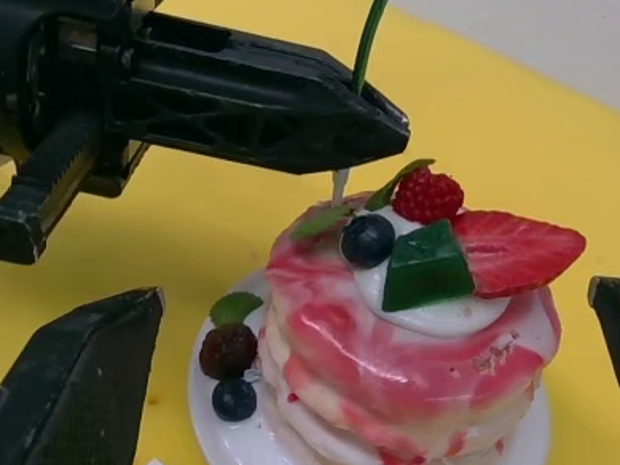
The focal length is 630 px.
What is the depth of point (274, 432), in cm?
19.0
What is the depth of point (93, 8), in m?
0.138
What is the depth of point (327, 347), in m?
0.160
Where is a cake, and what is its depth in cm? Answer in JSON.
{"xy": [410, 335], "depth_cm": 15.8}
